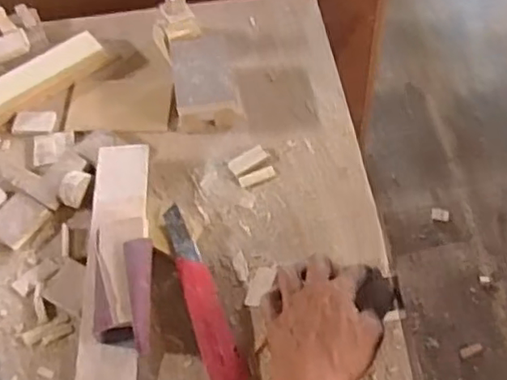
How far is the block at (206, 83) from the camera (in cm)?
67.5
